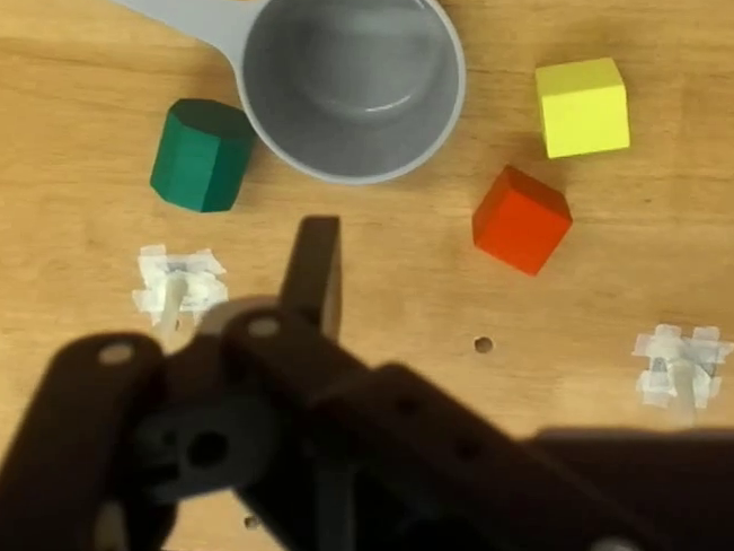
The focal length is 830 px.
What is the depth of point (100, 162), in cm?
38.9
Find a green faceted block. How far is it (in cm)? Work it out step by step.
Pixel: (202, 157)
Edge pixels: (188, 210), (217, 102)
Apparent span = √((217 - 188)² + (210 - 102)²) = 112 px
True span ≈ 5.0 cm
Depth = focal length · true span / apparent span = 830 · 5.0 / 112 = 37.1 cm
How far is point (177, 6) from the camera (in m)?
0.304
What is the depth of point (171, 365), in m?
0.114
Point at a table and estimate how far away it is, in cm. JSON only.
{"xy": [576, 295], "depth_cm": 40.3}
